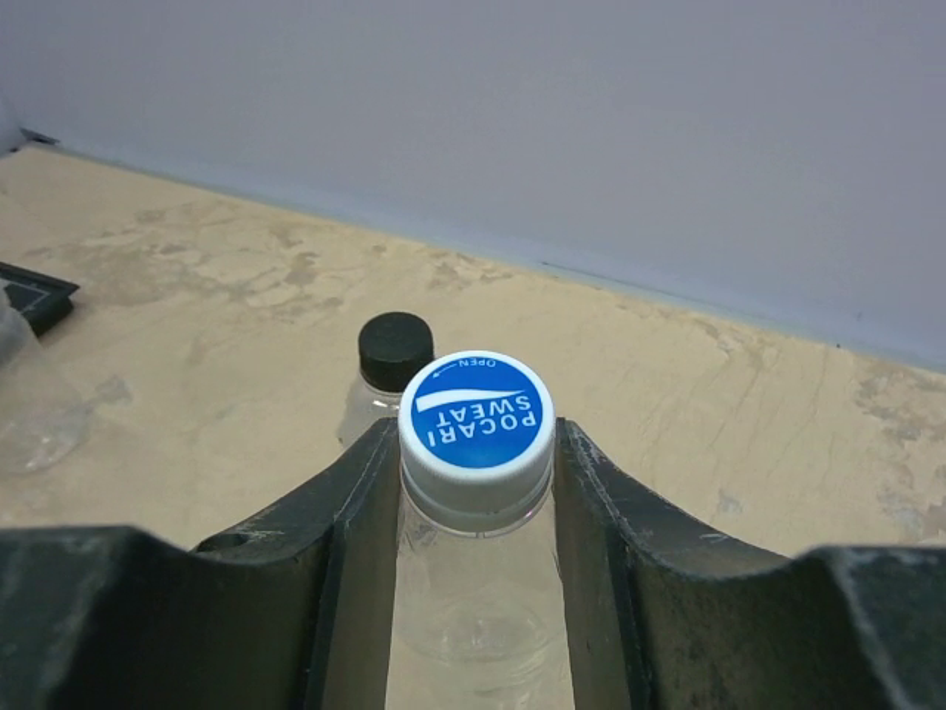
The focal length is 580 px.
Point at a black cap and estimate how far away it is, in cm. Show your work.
Location: (395, 340)
Edges: (393, 312), (399, 390)
Apparent size = sqrt((399 - 393)^2 + (390 - 312)^2) = 78 px
True size: about 3.2 cm
Depth = focal length * true size / apparent size = 580 * 3.2 / 78 = 23.8 cm
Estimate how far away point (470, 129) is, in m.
0.49
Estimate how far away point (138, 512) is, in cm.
33.7
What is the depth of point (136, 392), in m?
0.40
